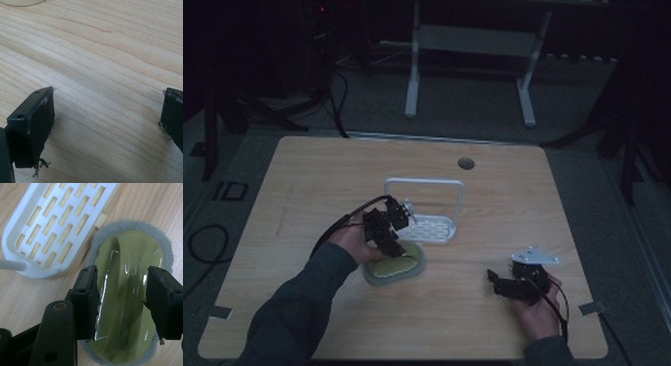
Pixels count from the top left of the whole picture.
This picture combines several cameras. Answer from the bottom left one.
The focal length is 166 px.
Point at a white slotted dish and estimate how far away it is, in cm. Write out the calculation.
Pixel: (56, 225)
Edges: (21, 201), (85, 238)
Apparent size = √((85 − 21)² + (238 − 201)²) = 74 px
Actual size ≈ 6.6 cm
Distance = focal length × actual size / apparent size = 166 × 6.6 / 74 = 14.8 cm
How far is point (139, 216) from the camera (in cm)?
17.3
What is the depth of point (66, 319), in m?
0.065
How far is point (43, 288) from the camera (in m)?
0.174
